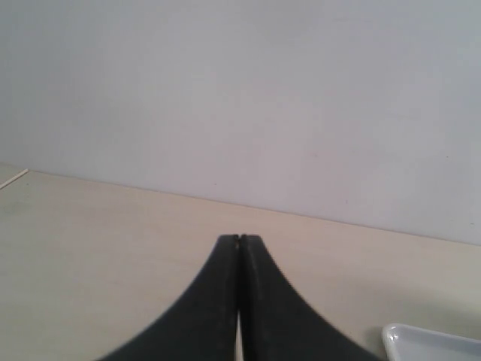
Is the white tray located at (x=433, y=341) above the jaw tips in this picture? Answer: No
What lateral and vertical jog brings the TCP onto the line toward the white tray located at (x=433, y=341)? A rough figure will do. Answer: Right by 0.23 m, down by 0.28 m
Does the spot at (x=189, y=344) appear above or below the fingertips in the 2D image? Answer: Below
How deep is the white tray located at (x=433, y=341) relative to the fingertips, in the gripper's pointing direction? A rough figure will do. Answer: 0.24 m
